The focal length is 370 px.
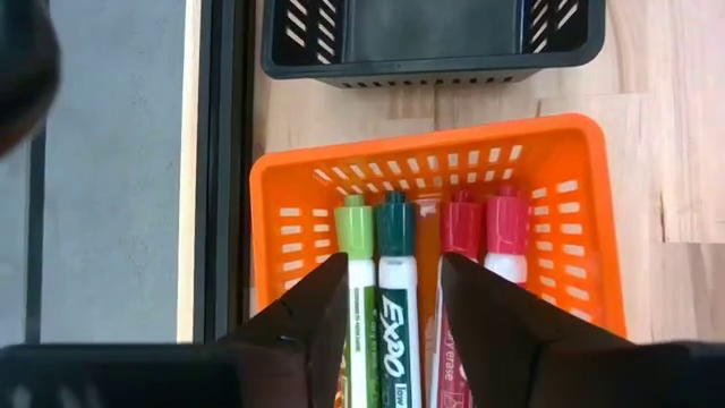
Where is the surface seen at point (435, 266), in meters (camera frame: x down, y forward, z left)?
(0.027, 0.166, -0.032)

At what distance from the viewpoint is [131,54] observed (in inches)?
49.41

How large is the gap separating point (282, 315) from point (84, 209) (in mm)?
1543

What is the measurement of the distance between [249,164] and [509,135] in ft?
0.43

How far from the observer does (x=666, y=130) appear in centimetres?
14.8

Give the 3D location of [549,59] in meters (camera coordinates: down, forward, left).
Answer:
(-0.045, 0.110, -0.056)

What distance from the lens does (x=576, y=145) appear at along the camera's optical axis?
0.11 metres

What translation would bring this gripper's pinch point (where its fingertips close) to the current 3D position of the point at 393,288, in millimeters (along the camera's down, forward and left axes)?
(15, 45, -2)

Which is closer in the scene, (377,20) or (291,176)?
(291,176)

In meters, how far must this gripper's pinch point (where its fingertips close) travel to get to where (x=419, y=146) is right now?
0.04

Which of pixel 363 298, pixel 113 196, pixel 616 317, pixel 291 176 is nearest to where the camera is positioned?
pixel 616 317

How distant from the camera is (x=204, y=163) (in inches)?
7.27

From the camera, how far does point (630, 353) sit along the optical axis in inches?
1.62

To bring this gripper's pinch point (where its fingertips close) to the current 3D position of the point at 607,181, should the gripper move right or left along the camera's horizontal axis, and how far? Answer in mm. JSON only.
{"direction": "right", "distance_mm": 58}

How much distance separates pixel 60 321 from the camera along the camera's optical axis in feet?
4.20

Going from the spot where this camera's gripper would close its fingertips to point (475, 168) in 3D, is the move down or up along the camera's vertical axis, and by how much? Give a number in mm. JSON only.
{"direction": "up", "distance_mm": 34}

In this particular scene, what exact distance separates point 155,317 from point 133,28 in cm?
99.2

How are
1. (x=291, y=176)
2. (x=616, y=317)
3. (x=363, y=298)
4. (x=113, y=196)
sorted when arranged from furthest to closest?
1. (x=113, y=196)
2. (x=363, y=298)
3. (x=291, y=176)
4. (x=616, y=317)

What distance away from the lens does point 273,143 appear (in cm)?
19.1

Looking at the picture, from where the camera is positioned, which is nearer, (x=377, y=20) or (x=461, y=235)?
(x=461, y=235)

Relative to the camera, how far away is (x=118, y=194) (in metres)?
1.24

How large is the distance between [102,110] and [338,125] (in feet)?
4.76

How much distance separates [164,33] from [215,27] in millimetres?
1296

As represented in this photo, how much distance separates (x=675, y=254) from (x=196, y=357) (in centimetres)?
17.9

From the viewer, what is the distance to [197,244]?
0.18 metres

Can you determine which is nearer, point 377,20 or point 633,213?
point 633,213

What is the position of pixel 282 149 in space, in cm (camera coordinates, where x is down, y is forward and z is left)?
(-3.0, 18.9, 4.2)
